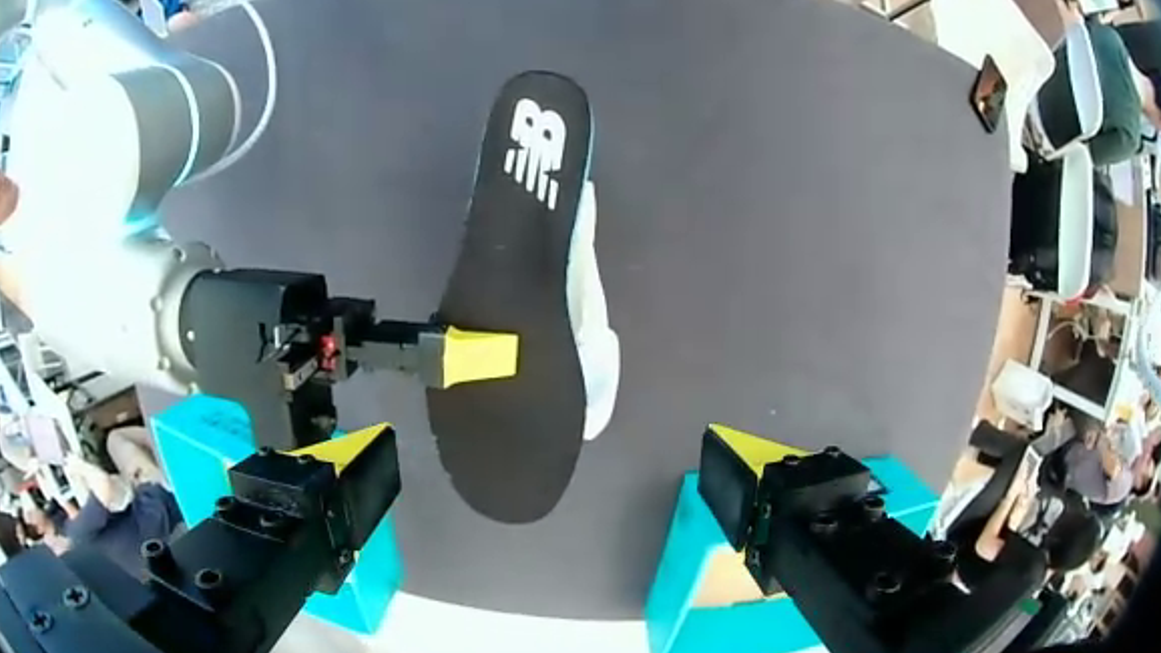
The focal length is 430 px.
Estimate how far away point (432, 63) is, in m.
0.444
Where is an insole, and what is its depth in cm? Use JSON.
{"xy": [519, 302], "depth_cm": 21.7}
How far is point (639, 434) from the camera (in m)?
0.482
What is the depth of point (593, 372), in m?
0.339
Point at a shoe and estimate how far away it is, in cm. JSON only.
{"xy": [601, 324], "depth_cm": 39.1}
